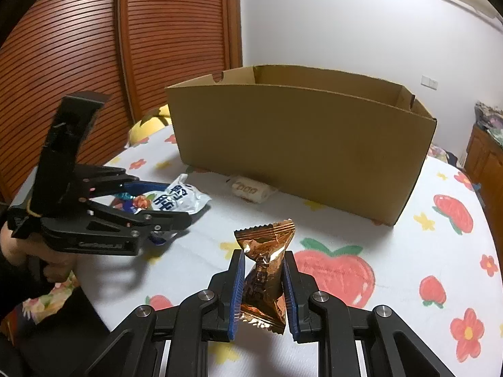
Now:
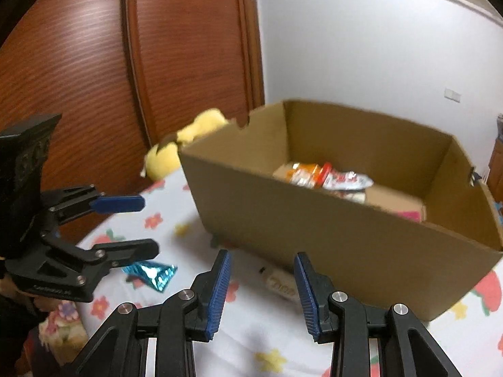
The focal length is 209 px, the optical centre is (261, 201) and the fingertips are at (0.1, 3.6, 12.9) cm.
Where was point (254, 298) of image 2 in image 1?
[221, 201]
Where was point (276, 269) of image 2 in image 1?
[241, 177]
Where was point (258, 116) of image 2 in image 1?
[231, 73]
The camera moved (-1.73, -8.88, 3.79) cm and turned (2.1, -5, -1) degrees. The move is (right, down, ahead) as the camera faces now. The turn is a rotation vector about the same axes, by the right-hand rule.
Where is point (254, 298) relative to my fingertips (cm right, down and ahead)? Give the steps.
In image 1: (221, 201)
Lens distortion: too large to triangulate
Depth: about 19.4 cm
Right of the camera: about -0.7 cm
Down from the camera: about 9.7 cm
Offset = (right, down, depth) - fingertips = (-0.7, 9.7, 19.4) - (0.1, 3.6, 12.9) = (-0.8, 6.1, 6.5) cm
Would closing now pinch that exact spot? no
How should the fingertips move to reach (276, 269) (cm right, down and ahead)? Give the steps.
In image 1: (241, 177)
Lens distortion: small
Corrected for the turn = (241, 177) rotated by (-2.1, 5, 1) degrees = (260, 185)
Disparity in y = 185 - 269 = -84 px
Pixels from centre = 185 - 201 = -16 px
Depth = (focal length * move down - pixels from centre * move ahead) / disparity = (209 * (-8.88) - (-16) * 3.79) / (-84) = (-1855.92 - (-60.64)) / (-84) = -1795.28 / (-84) = 21.4 cm
Right of the camera: about 1.5 cm
Down from the camera: about 7.2 cm
Offset = (right, down, depth) - fingertips = (1.5, 7.2, 21.4) - (0.1, 3.6, 12.9) = (1.4, 3.6, 8.5) cm
Would closing now pinch that exact spot? no
